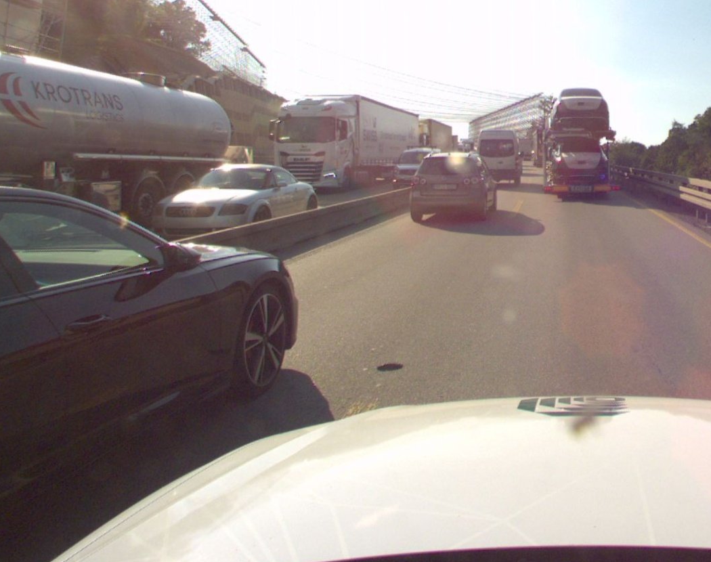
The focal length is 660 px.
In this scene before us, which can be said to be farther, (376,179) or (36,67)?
(376,179)

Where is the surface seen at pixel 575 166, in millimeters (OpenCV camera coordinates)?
(6819, -3358, 19802)

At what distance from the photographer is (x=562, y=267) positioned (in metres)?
8.49

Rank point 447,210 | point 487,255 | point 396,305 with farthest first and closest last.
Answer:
point 447,210 > point 487,255 > point 396,305

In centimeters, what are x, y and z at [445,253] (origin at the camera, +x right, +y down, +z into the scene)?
(140, -36, 1031)

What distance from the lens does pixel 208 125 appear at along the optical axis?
17.7 metres

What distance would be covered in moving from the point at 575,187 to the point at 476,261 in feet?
39.3

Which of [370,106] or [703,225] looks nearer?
[703,225]

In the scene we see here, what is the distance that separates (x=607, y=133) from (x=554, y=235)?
1251cm

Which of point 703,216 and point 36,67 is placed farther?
point 703,216

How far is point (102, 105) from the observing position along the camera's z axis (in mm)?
14158

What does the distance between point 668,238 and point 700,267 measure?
3.01 metres

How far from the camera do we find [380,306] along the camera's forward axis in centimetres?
698

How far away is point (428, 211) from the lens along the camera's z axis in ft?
49.0

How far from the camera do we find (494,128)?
28426 millimetres

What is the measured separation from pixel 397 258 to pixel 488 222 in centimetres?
528

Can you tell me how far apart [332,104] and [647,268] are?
65.2 feet

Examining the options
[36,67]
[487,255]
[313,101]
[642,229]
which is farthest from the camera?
[313,101]

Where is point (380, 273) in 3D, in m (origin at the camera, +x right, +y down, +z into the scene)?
(0.36, -0.07, 8.84)

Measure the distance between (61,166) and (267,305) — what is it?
10.5 meters

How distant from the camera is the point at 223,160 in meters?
19.2

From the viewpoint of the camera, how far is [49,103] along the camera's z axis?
12.9 metres

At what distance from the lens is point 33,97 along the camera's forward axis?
12654mm
